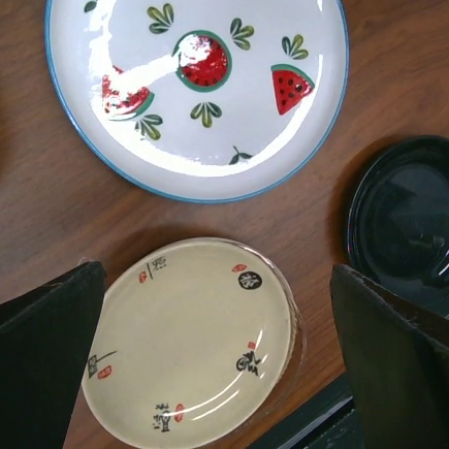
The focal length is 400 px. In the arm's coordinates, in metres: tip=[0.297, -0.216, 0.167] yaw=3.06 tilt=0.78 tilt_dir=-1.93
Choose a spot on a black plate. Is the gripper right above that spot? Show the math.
Black plate: pixel (419, 212)
Going straight down, the gripper lands at: (169, 217)
Error right in the image ≈ 0.218 m
Error up in the image ≈ -0.002 m
Image right, in the arm's axes = (cos(yaw), sin(yaw)) = (cos(3.06), sin(3.06)) = (-0.997, 0.082)
Image up, in the arm's axes = (-sin(yaw), cos(yaw)) = (-0.082, -0.997)
Move = error right × image right + error up × image up = 0.218 × (-0.997, 0.082) + (-0.002) × (-0.082, -0.997) = (-0.217, 0.020) m
New position = tip + move = (0.297, -0.216) + (-0.217, 0.020) = (0.080, -0.196) m
Distance to move = √((-0.217)² + 0.020²) = 0.218 m
Lined up (within 0.02 m)? 0.218 ≥ 0.02, so no
